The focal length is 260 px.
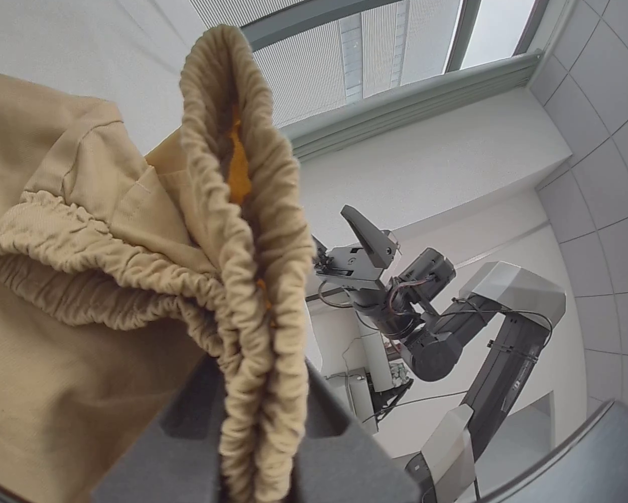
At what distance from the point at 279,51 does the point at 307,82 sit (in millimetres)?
322

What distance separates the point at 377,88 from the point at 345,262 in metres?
1.827

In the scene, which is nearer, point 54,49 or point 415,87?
point 54,49

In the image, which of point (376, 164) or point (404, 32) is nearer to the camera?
point (404, 32)

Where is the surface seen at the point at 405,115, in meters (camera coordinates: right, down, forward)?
(0.757, -1.006, 1.855)

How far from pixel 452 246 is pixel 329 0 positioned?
90.38 inches

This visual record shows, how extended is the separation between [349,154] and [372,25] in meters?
0.999

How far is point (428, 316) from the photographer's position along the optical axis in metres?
0.358

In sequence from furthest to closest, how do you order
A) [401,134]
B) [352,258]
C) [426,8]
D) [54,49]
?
[401,134], [426,8], [352,258], [54,49]

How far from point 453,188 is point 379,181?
0.590m

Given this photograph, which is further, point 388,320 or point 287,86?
point 287,86

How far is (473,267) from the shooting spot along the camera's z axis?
2451 mm

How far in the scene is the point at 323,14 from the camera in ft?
3.110

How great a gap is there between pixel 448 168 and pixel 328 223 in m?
1.060

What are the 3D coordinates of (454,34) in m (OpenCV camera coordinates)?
(1.101, -1.429, 1.396)

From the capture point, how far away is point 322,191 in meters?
2.035

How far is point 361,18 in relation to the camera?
42.14 inches

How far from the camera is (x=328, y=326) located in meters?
2.627

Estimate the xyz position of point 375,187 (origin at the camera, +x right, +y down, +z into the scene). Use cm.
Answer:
(48.8, -48.1, 200.3)

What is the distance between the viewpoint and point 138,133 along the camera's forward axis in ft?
0.788

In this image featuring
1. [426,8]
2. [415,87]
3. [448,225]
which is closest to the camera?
[426,8]

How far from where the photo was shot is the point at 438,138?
77.62 inches

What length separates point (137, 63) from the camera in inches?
9.81
